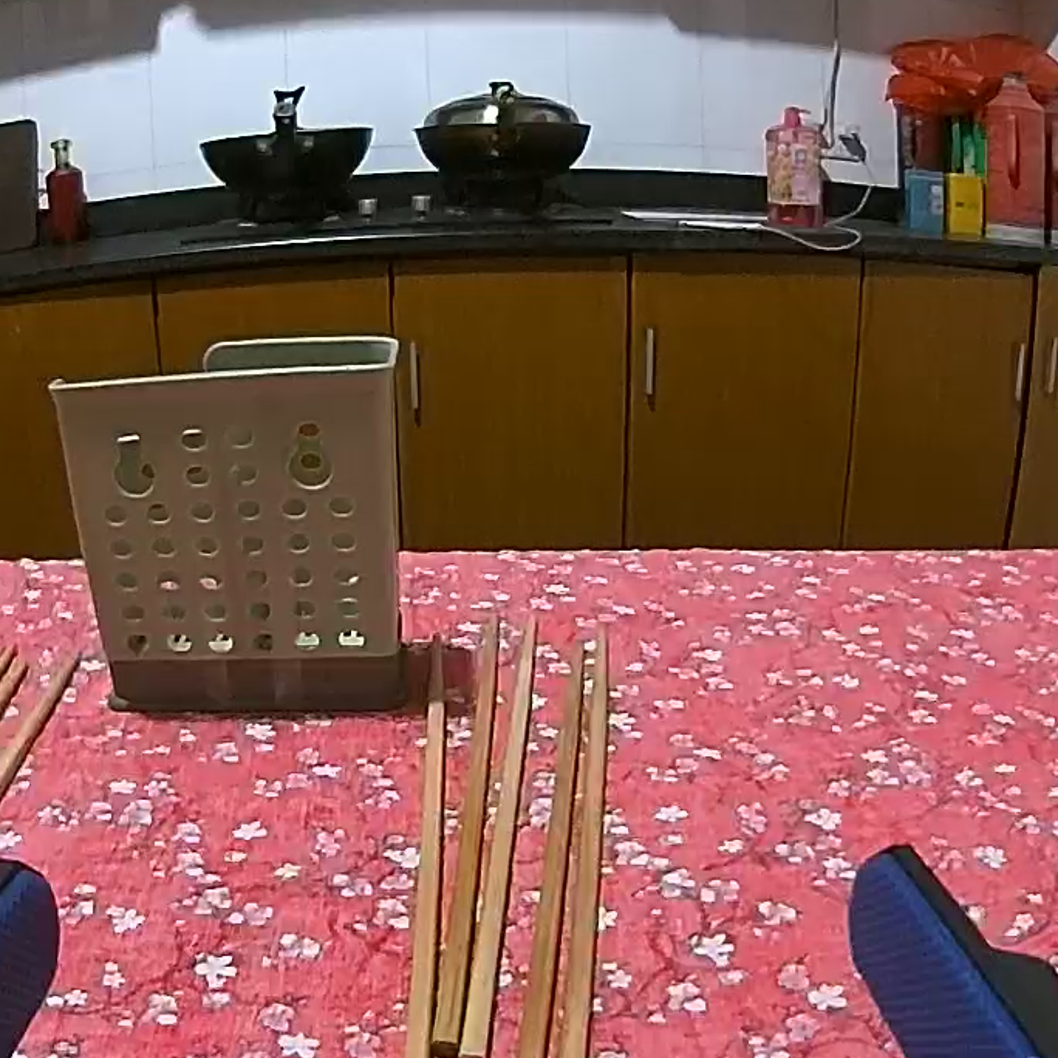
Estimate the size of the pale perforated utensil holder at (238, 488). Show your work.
True size: about 15.5 cm
Edge pixels: (224, 344), (231, 712)
Apparent size = sqrt((231 - 224)^2 + (712 - 344)^2) = 368 px
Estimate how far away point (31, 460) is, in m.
1.48
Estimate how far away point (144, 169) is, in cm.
180.3
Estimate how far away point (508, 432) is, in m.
1.52
